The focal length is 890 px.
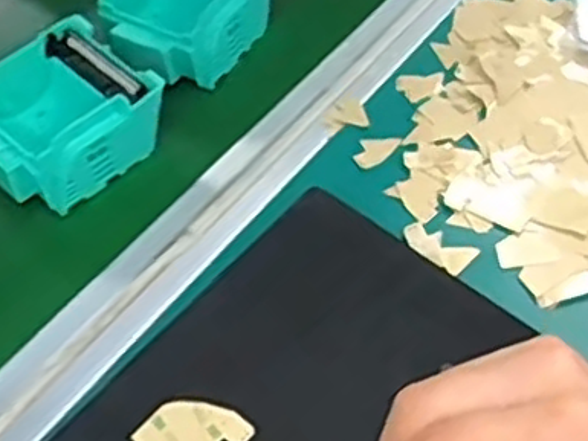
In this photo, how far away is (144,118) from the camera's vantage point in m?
0.466

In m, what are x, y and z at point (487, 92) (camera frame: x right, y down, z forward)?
(0.105, -0.070, 0.473)

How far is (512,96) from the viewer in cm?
46.6

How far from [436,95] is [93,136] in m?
0.174

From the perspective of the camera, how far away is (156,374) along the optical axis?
1.328ft

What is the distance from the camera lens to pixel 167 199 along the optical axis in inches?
18.65

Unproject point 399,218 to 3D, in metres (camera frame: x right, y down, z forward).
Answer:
(0.052, -0.001, 0.440)

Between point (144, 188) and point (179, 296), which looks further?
point (144, 188)

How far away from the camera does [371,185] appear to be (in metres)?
0.455

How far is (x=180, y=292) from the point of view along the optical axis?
0.430 m

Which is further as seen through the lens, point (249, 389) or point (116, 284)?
point (116, 284)

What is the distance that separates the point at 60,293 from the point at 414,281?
164mm

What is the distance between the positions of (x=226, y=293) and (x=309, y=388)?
0.196 ft

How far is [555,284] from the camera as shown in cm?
41.4

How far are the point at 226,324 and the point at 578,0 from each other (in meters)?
0.273

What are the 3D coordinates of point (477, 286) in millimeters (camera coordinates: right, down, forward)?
(87, 32, 416)

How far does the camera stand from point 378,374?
0.391 m

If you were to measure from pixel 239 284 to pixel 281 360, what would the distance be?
0.141 feet

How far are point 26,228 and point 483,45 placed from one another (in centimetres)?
25.3

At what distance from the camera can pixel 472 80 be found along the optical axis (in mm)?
480
